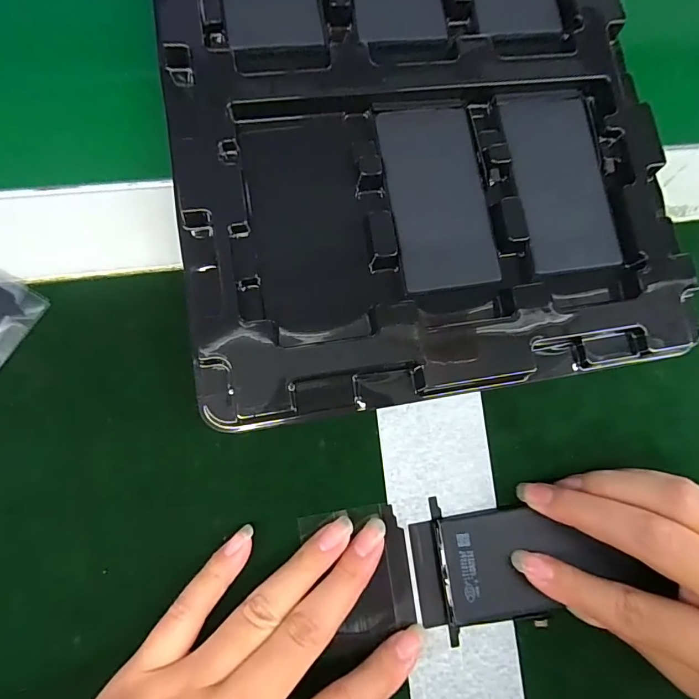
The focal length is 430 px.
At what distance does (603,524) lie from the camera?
0.575 feet

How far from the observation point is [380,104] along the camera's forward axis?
19.6 cm

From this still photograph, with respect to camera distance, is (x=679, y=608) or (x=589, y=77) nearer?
(x=679, y=608)

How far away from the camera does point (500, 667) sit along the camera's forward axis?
0.19 metres

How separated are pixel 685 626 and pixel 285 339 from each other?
0.611 feet

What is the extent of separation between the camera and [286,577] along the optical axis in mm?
176

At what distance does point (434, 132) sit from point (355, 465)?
0.508 ft

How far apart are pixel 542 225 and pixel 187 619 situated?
218mm

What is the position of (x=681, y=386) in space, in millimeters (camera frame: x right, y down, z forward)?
(169, 19, 221)

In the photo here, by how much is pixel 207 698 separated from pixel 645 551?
16.9 cm

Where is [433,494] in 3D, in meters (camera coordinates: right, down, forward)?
(0.039, 0.066, 0.199)

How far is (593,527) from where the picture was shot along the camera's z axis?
0.18 metres

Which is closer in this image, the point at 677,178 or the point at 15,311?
the point at 15,311

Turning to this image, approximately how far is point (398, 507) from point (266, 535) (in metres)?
0.06

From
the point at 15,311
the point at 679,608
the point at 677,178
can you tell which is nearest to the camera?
the point at 679,608

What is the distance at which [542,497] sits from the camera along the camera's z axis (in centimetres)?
19.2

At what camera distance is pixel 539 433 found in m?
0.21

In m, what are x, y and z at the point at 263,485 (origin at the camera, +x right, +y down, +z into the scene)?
(-0.037, 0.059, 0.189)

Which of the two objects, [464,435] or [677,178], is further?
[677,178]

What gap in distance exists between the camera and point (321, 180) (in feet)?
0.63

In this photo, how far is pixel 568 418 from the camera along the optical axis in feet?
0.69

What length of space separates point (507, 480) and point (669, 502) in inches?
2.41

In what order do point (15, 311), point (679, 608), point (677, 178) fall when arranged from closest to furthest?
point (679, 608), point (15, 311), point (677, 178)
